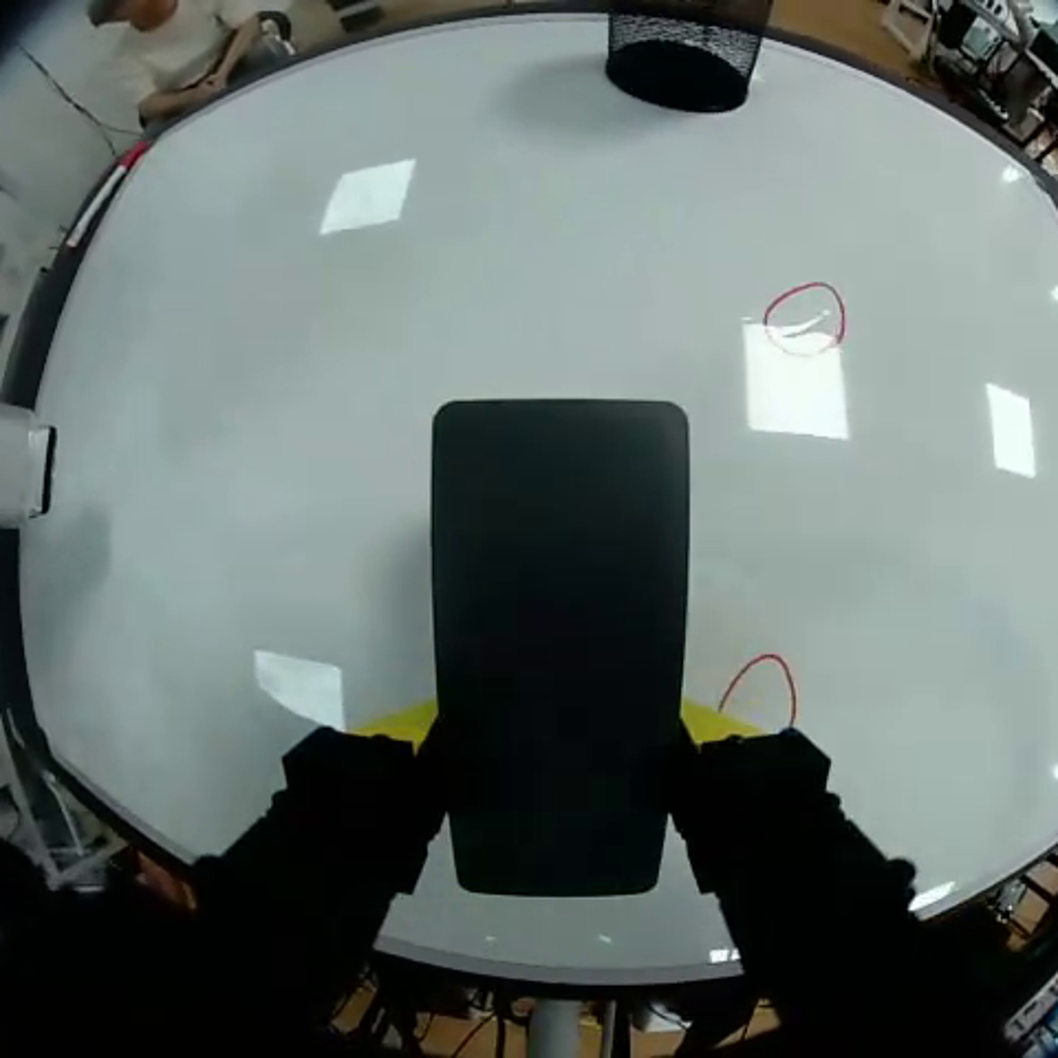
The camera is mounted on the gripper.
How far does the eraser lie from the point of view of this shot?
86 millimeters

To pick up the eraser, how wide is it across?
48 millimeters

